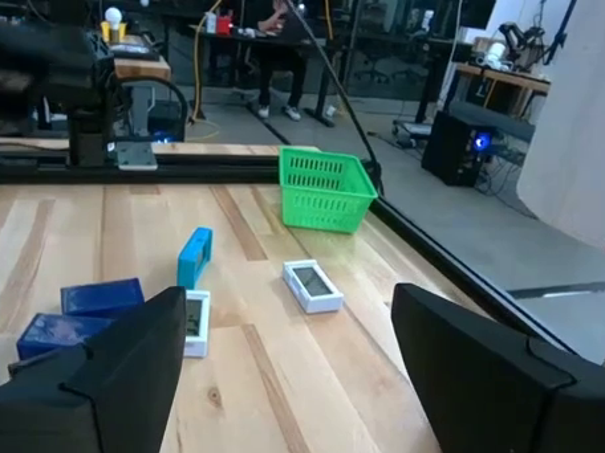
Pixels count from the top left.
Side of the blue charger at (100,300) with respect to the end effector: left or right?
Left, judging by the image.

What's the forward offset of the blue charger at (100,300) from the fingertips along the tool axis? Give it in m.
I'd say 0.20 metres.

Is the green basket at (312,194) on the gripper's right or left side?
Right, as far as I can tell.

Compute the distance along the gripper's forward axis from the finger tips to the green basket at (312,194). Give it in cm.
About 39 centimetres.

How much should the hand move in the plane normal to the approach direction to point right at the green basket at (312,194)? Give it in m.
Shift 0.05 metres right and 0.07 metres down.

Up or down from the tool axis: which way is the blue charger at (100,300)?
Move down.

